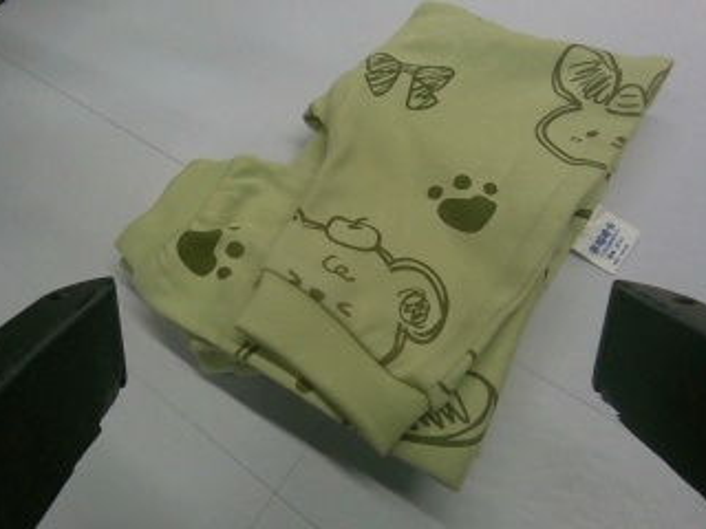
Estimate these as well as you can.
Operator: Could you tell me how far apart pixel x=691, y=192 and the small white tag @ x=605, y=241 really are? A rough figure will do.
Robot: About 5 centimetres.
Operator: Estimate how far from the lens pixel x=634, y=98 is. A rough figure will do.
Robot: About 22 centimetres.
Operator: i need the depth for pixel x=429, y=329
A rough figure will do.
Robot: About 17 centimetres.
